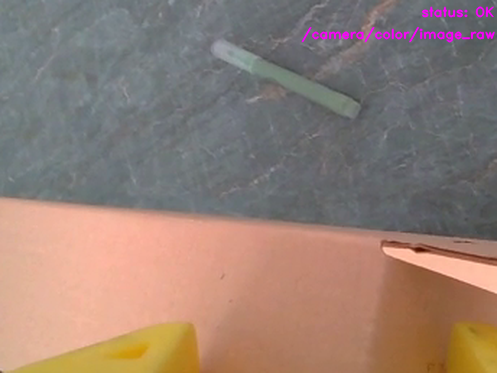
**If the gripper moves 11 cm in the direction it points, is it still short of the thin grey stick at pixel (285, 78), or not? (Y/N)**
Y

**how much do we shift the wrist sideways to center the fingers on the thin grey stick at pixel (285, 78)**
left 2.2 cm

